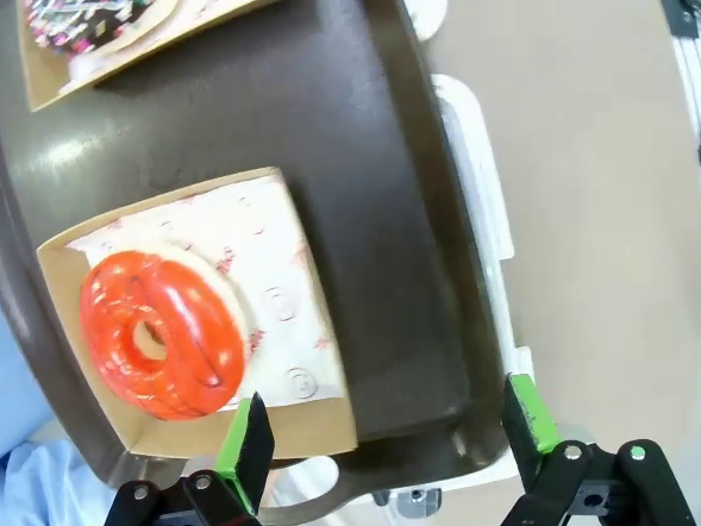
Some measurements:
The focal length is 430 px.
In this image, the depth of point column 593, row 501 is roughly 3.2 in.
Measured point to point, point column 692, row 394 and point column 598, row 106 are 15.8 in apart.
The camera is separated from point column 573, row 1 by 12.6 in.
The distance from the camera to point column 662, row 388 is 17.0 in.
